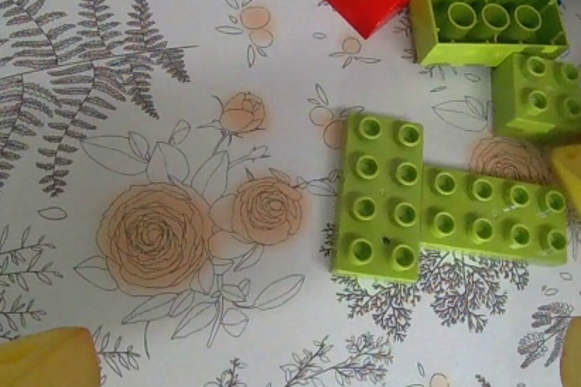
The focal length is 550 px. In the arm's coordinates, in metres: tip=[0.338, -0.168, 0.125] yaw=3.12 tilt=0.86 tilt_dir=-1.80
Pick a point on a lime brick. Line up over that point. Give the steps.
Lime brick: pixel (475, 212)
Spot straight below the gripper: (255, 361)
Offset right in the picture ~ 0.085 m
Offset up in the picture ~ 0.055 m
Picture right, in the arm's axes = (cos(yaw), sin(yaw)) = (cos(3.12), sin(3.12)) = (-1.000, 0.022)
Picture up, in the arm's axes = (-sin(yaw), cos(yaw)) = (-0.022, -1.000)
Move = offset right * picture right + offset up * picture up = 0.085 * (-1.000, 0.022) + 0.055 * (-0.022, -1.000) = (-0.086, -0.053) m
Goal = tip + move = (0.338, -0.168) + (-0.086, -0.053) = (0.252, -0.221) m
Distance to move = sqrt((-0.086)**2 + (-0.053)**2) = 0.101 m
Already lined up (within 0.02 m)? 0.101 >= 0.02, so no
